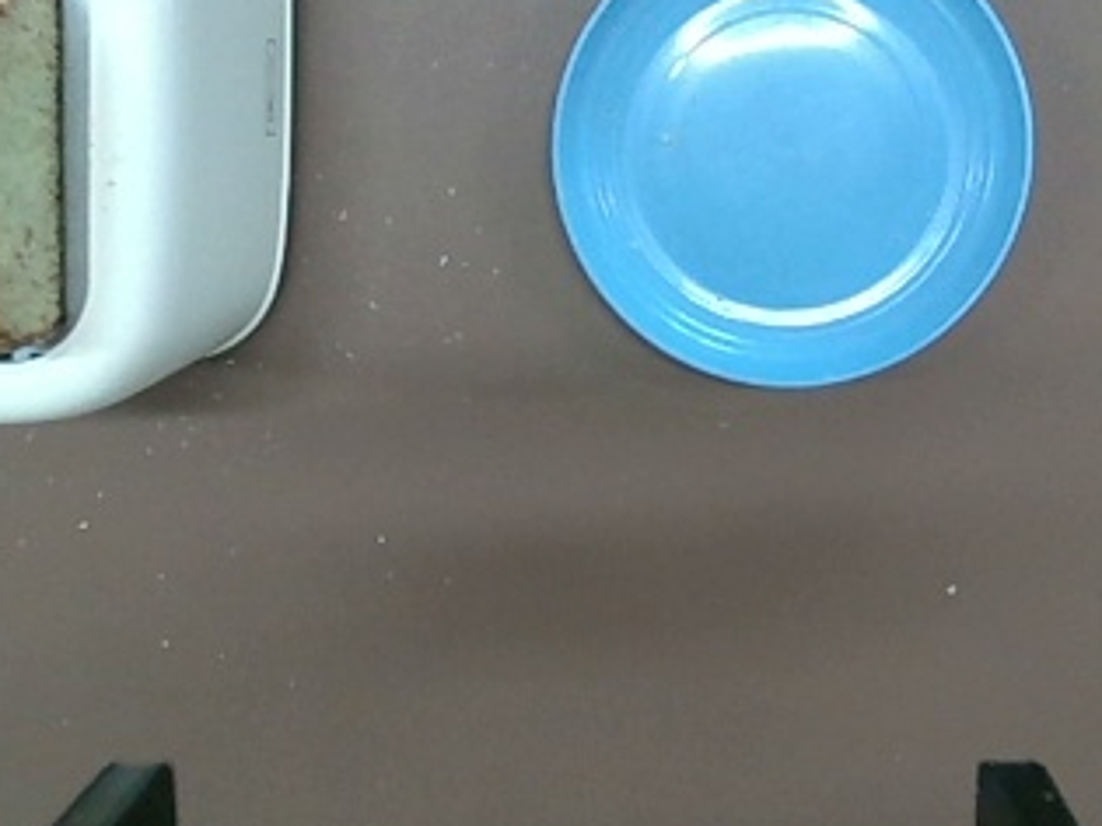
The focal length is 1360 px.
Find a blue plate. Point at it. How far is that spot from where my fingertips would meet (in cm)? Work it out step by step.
Where the fingertips would meet: at (581, 790), depth ~ 16.4 cm
Blue plate: at (788, 120), depth ~ 57.6 cm
Forward = object depth - fingertip depth = 57.6 - 16.4 = 41.2 cm
Right of the fingertips ~ 6.2 cm
Down from the fingertips ~ -12.9 cm
Total distance = sqrt(forward**2 + right**2 + down**2) = sqrt(41.2**2 + 6.2**2 + (-12.9)**2) = 43.6 cm
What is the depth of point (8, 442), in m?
0.59
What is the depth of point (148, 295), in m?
0.43
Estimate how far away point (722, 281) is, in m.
0.58
